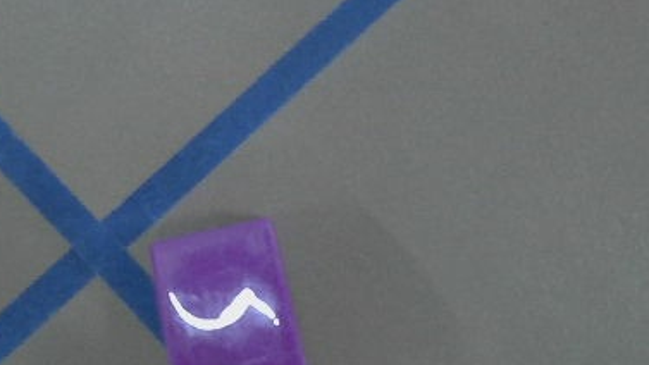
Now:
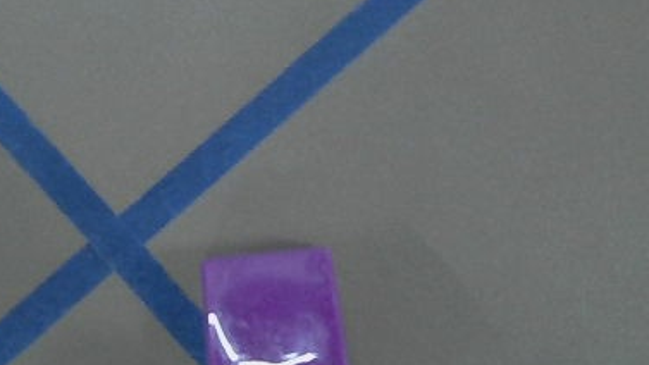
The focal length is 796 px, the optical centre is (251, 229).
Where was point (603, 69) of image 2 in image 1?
[562, 73]
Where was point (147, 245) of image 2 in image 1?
[128, 249]
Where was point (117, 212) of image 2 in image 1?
[99, 218]
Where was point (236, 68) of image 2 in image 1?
[211, 77]
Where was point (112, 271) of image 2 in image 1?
[95, 274]
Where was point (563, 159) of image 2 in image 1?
[526, 159]
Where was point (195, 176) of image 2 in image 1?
[173, 182]
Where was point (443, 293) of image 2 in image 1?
[413, 290]
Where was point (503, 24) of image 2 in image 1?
[466, 31]
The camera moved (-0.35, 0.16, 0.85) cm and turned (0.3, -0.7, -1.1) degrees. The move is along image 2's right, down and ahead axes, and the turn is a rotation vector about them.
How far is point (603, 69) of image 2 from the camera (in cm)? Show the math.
Same point in image 1: (562, 73)
Lens distortion: small
Without the rotation = (562, 73) rotated by (-0.3, 0.7, 1.1) degrees = (576, 83)
Disparity in x = 576 − 603 = -27 px
Pixels from centre = 576 − 251 = 325 px
Depth = (focal length × move right − pixels from centre × move ahead) ÷ disparity = (796 × (-0.35) − 325 × 0.85) ÷ (-27) = (-278.6 − 276.25) ÷ (-27) = -554.85 ÷ (-27) = 20.6 cm
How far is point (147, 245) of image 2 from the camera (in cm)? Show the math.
Same point in image 1: (128, 249)
Lens distortion: small
Without the rotation = (128, 249) rotated by (-0.3, 0.7, 1.1) degrees = (138, 251)
Disparity in x = 138 − 147 = -9 px, too small to triangulate
Depth by eye ≈ 20.4 cm
